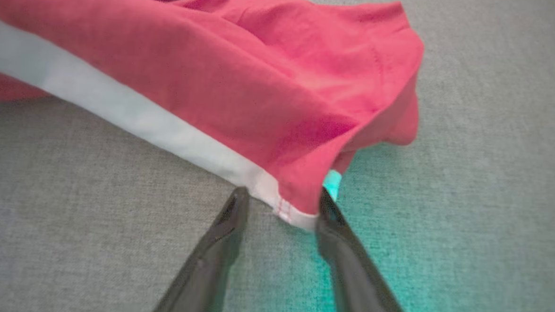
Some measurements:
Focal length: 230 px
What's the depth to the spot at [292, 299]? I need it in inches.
Approximately 3.5 in.
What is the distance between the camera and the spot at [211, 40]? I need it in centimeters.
9.7 cm or so.
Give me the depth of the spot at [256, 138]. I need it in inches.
Close to 4.4 in.
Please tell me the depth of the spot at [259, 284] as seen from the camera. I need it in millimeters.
Roughly 90 mm.
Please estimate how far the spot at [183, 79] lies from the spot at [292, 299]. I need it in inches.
~4.0 in
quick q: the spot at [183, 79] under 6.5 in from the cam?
yes
